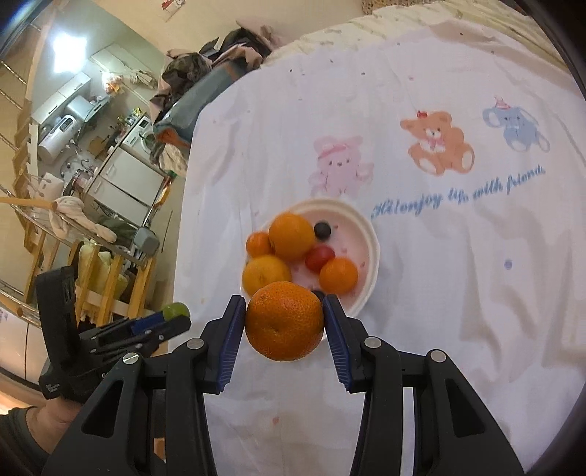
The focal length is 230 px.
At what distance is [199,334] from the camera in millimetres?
319

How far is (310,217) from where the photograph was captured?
320mm

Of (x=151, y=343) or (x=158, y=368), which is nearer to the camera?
(x=158, y=368)

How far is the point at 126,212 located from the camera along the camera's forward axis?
6.629 ft

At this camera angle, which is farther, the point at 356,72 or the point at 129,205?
the point at 129,205

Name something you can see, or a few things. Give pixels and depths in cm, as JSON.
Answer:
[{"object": "green fruit", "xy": [177, 311], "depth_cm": 21.2}, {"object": "plate", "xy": [366, 234], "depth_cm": 25.0}, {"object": "wooden rack", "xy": [107, 285], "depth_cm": 126.7}, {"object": "tangerine", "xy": [285, 320], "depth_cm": 10.8}]

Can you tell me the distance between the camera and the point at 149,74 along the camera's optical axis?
77.90 inches

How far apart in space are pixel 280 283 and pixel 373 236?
6.14 inches

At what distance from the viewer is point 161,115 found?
693 mm

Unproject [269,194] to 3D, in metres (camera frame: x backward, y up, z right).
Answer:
(-0.391, 0.085, -0.025)

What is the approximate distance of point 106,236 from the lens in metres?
1.095

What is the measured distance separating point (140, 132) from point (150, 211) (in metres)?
1.041

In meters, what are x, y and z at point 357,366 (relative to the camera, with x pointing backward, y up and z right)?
(-0.067, -0.043, 0.025)

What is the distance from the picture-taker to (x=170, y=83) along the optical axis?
0.632 meters

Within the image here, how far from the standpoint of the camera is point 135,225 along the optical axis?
206.6 centimetres

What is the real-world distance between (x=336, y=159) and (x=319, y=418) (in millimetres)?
370

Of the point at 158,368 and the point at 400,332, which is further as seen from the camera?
the point at 400,332

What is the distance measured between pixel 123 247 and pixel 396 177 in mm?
2462
